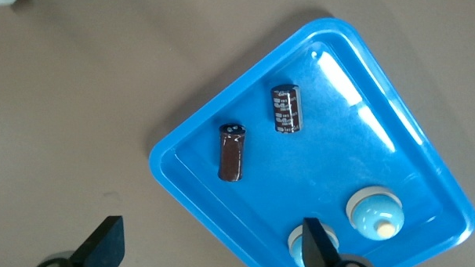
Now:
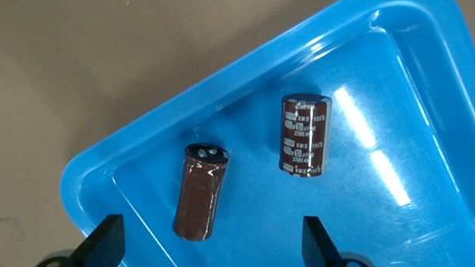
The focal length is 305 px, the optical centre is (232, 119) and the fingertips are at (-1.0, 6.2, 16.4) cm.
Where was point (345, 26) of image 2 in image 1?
[298, 47]
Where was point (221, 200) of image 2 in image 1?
[245, 156]
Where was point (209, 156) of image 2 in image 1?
[234, 130]
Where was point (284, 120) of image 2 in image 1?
[274, 102]
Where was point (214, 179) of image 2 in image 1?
[239, 143]
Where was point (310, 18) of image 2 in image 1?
[278, 46]
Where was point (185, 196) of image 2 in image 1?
[224, 156]
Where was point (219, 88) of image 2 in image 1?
[233, 92]
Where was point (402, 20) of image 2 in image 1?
[331, 38]
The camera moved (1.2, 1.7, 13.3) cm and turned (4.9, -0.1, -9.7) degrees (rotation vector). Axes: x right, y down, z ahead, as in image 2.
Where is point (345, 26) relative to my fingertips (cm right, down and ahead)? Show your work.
Match in image 1: (298, 47)
Lens distortion: small
With the camera's turn undone = (298, 47) rotated by (-4.9, 0.1, 9.7) degrees = (306, 86)
Shift in y = 86 - 26 = 60 px
Pixels from centre = 86 - 119 = -33 px
Depth = (focal length · move down - pixels from centre · move ahead) / shift = (305 · 1.7 - (-33) · 13.3) / 60 = (518.5 - (-438.9)) / 60 = 957.4 / 60 = 16.0 cm
Right of the camera = (x - centre x) · depth / focal length = (345 - 232) · 16.0 / 305 = 5.9 cm
Down from the camera = (y - centre y) · depth / focal length = (26 - 119) · 16.0 / 305 = -4.9 cm
Offset = (right, down, depth) - fingertips = (5.9, -4.9, 16.0) - (-1.0, 6.2, 16.4) = (6.9, -11.1, -0.4) cm
Is that point where the fingertips would close? no
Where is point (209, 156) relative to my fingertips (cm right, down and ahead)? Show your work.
Match in image 1: (234, 130)
Lens distortion: small
With the camera's turn undone = (234, 130) rotated by (-4.9, 0.1, 9.7) degrees = (230, 156)
Shift in x = 230 - 209 = 21 px
Pixels from centre = 230 - 232 = -2 px
Depth = (focal length · move right - pixels from centre · move ahead) / shift = (305 · 1.2 - (-2) · 13.3) / 21 = (366 - (-26.6)) / 21 = 392.6 / 21 = 18.7 cm
Right of the camera = (x - centre x) · depth / focal length = (209 - 232) · 18.7 / 305 = -1.4 cm
Down from the camera = (y - centre y) · depth / focal length = (156 - 119) · 18.7 / 305 = 2.3 cm
Offset = (right, down, depth) - fingertips = (-1.4, 2.3, 18.7) - (-1.0, 6.2, 16.4) = (-0.4, -3.9, 2.3) cm
Is that point where the fingertips would close? no
